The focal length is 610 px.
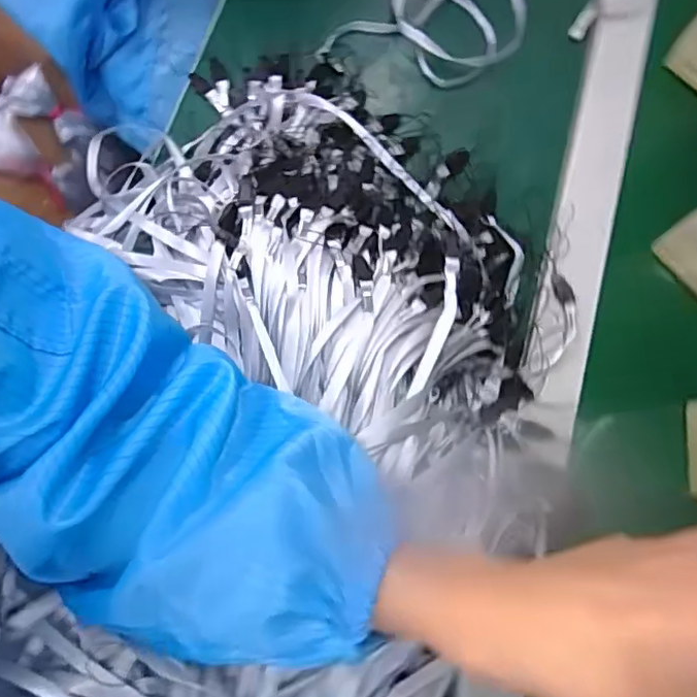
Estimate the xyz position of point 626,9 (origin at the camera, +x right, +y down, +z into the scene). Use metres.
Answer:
(0.229, -0.283, 0.489)

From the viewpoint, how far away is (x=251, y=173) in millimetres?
392

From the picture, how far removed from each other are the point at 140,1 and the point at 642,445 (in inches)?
25.38

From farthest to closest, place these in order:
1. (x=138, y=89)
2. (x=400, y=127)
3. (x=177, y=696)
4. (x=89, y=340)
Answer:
1. (x=138, y=89)
2. (x=400, y=127)
3. (x=177, y=696)
4. (x=89, y=340)

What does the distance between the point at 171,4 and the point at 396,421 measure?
535 mm

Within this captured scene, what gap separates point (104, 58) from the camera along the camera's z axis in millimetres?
648

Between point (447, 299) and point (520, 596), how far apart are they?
170 mm

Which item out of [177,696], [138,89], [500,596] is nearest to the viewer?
[500,596]

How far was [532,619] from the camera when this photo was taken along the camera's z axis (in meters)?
0.26

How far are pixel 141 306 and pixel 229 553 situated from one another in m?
0.14

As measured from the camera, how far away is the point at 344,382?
35.8 cm

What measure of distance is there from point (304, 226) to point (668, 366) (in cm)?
31.0

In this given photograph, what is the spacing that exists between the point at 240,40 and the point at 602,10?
302mm

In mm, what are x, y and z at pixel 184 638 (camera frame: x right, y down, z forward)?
(-76, 128, 289)

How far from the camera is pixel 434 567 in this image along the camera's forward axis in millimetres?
272

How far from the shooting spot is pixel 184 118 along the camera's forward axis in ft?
1.44

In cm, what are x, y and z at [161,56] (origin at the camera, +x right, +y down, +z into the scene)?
(-20.1, -31.4, 60.3)

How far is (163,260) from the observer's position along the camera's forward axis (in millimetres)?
382

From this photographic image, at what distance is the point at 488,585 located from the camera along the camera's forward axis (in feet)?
0.87

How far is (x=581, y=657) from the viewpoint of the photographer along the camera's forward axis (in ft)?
0.83

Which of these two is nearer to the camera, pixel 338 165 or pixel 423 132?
pixel 338 165

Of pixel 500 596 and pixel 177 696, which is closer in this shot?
pixel 500 596

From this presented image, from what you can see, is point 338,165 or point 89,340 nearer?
point 89,340
